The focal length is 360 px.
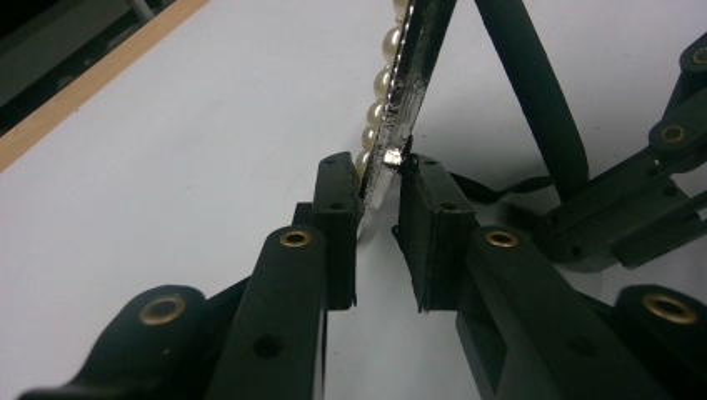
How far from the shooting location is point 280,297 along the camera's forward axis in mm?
62

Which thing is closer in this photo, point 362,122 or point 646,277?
point 646,277

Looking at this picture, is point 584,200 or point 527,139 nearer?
point 584,200

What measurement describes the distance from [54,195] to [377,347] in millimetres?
247

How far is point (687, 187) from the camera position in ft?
0.523

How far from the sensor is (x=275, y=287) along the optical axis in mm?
65

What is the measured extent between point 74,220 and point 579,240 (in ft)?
0.903

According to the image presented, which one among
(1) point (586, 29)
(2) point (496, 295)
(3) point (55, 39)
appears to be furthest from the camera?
(3) point (55, 39)

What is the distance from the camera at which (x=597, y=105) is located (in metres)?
0.196

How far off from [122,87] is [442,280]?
33.9 cm

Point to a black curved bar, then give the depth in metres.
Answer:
(534, 92), 0.112 metres

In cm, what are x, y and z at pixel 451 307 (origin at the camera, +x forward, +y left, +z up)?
(9.1, -2.5, -2.7)

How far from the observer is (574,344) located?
54 mm

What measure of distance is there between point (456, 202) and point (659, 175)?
6.0 centimetres

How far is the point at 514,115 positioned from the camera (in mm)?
204

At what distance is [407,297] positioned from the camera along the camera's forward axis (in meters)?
0.158

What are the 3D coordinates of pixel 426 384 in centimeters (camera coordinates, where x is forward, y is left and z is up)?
(13.7, -2.7, -7.0)

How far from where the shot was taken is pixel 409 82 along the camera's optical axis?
82 mm
